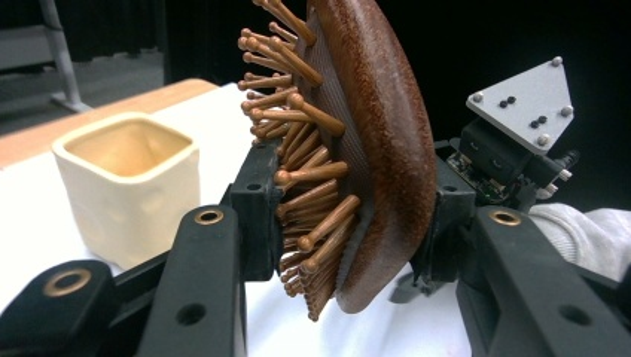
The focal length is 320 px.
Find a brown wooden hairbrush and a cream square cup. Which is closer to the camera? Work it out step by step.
Brown wooden hairbrush: pixel (344, 113), depth ≈ 8.6 cm
Cream square cup: pixel (128, 159), depth ≈ 29.1 cm
Comparison: 8.6 < 29.1
Closer: brown wooden hairbrush
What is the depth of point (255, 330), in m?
0.26
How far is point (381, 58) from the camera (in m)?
0.07
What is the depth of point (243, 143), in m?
0.48
